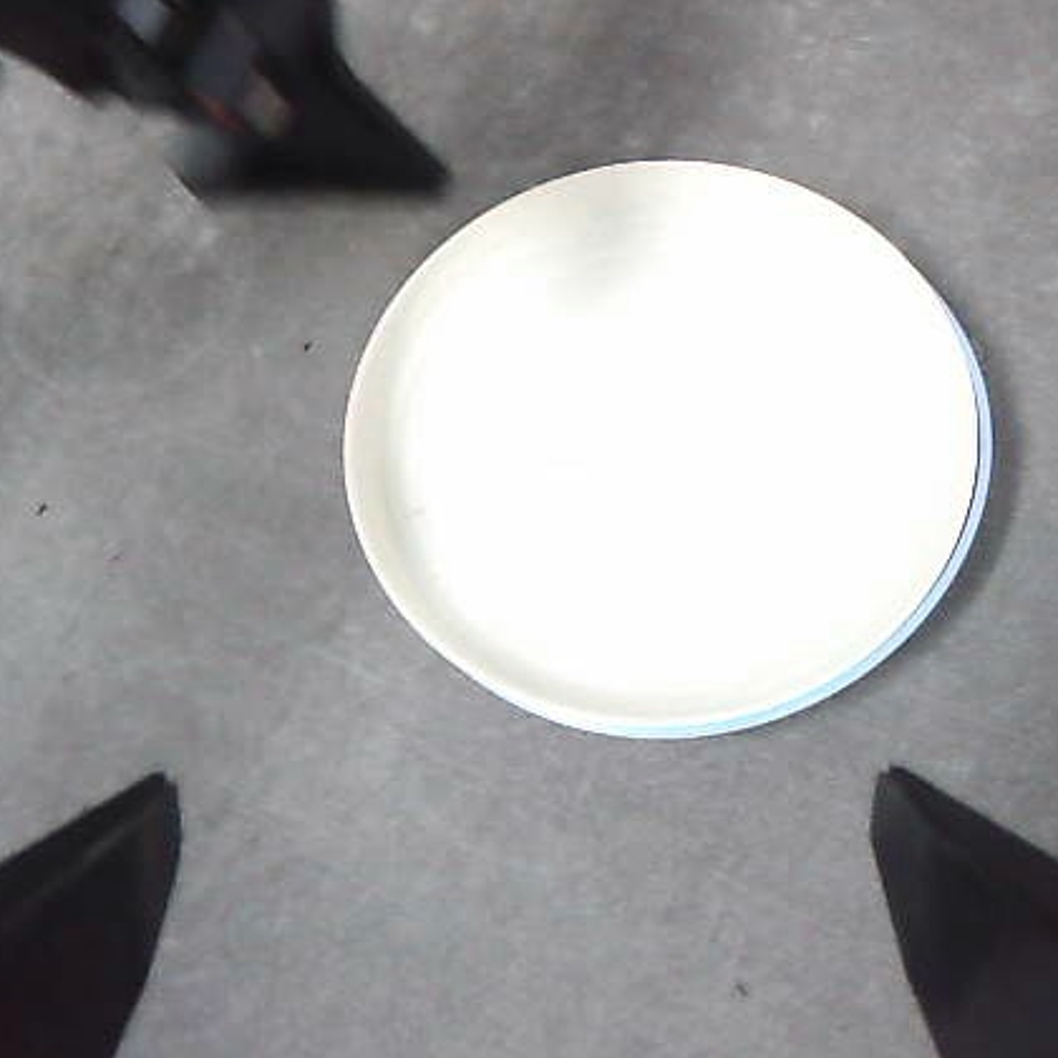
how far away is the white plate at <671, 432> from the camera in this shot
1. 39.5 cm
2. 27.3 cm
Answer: 1.
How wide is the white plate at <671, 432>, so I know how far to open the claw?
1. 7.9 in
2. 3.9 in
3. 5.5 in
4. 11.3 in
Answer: 1.
